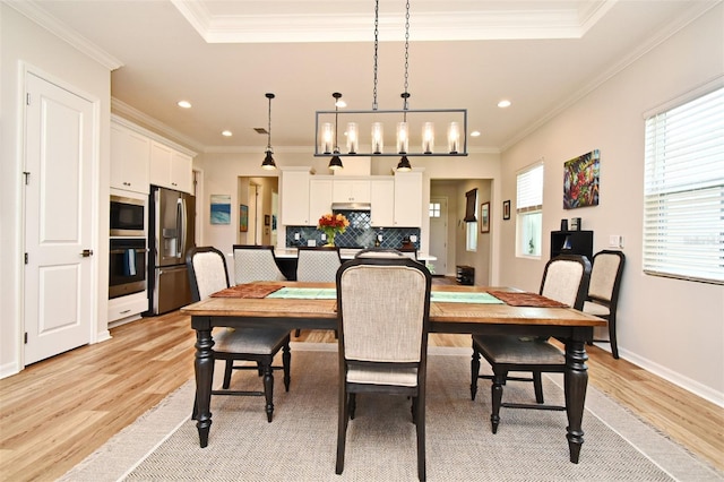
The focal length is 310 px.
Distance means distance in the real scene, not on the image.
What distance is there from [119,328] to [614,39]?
5609mm

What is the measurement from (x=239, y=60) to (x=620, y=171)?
380 centimetres

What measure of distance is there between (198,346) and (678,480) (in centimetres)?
229

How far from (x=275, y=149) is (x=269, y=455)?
5.46m

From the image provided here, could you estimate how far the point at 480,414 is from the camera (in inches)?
75.0

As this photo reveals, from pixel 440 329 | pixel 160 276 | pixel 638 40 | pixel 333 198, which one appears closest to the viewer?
pixel 440 329

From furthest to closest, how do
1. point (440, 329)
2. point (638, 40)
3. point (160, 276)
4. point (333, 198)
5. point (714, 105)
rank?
point (333, 198) > point (160, 276) > point (638, 40) > point (714, 105) > point (440, 329)

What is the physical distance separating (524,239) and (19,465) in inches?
223

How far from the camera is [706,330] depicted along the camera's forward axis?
6.98 feet

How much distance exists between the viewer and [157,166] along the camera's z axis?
4086 millimetres

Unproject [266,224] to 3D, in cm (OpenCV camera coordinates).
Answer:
(-248, -43, 806)

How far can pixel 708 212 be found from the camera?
2.18 metres

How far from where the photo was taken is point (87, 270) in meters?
2.91

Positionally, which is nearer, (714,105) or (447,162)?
(714,105)

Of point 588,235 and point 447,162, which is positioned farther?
point 447,162

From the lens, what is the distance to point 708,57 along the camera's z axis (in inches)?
84.1

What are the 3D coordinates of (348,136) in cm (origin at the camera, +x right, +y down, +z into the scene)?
(-10, -80, 237)

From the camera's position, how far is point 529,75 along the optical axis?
3232mm

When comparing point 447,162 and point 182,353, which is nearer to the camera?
point 182,353

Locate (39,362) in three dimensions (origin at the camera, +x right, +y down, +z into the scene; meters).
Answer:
(-2.62, 0.98, 2.52)

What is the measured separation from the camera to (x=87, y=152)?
113 inches

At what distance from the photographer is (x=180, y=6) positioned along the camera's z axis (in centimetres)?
239

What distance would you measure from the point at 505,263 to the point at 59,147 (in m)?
6.04
